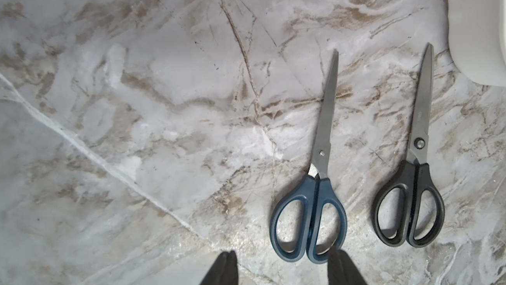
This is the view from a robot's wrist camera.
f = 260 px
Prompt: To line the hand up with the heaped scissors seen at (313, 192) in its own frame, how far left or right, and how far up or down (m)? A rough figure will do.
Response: right by 0.02, then down by 0.06

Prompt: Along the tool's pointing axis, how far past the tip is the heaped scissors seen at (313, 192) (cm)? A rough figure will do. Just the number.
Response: 10

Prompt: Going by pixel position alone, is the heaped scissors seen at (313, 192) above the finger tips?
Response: yes

